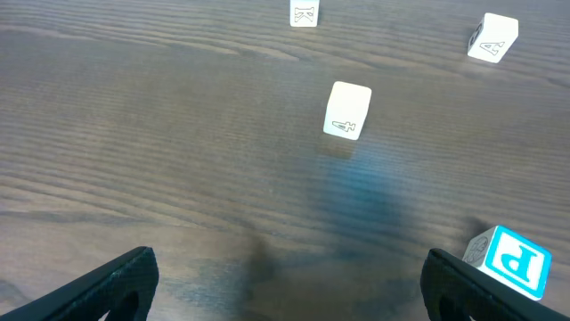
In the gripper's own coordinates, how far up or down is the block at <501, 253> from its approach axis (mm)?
The gripper should go 43 millimeters down.
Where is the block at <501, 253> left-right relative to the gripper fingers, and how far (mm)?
119 millimeters to the right or so.
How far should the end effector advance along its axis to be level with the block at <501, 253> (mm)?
Estimated 49 millimeters.
